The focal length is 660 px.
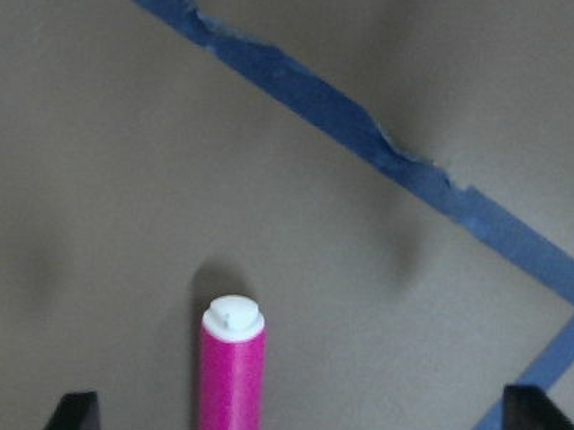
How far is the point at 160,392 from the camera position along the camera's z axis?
0.180 metres

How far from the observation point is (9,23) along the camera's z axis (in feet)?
0.466

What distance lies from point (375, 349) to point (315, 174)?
52 millimetres

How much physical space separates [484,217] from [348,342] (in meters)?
0.048

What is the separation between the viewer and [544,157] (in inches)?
6.61

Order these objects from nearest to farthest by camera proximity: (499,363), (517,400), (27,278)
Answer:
(517,400)
(27,278)
(499,363)

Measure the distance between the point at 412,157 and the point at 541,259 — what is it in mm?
46

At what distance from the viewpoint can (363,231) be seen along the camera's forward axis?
0.556 feet

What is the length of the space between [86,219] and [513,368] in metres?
0.121

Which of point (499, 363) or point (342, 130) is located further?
point (499, 363)

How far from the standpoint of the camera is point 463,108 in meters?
0.161

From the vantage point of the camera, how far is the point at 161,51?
0.148 meters

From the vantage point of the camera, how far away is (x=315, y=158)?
0.161 m

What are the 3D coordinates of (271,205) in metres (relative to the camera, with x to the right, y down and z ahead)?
(-0.004, -0.002, 0.164)

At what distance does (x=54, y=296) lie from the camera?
16.7 cm

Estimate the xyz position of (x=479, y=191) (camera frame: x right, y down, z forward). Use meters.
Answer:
(0.048, -0.006, 0.169)

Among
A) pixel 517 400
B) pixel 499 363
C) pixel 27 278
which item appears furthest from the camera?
pixel 499 363

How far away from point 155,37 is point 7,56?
0.111ft

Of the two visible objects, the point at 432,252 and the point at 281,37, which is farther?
the point at 432,252

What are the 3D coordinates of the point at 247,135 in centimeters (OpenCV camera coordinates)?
(-1.0, -1.9, 15.7)

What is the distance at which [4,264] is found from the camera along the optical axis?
6.38 inches

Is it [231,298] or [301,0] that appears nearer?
[301,0]

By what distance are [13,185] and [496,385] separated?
139 millimetres
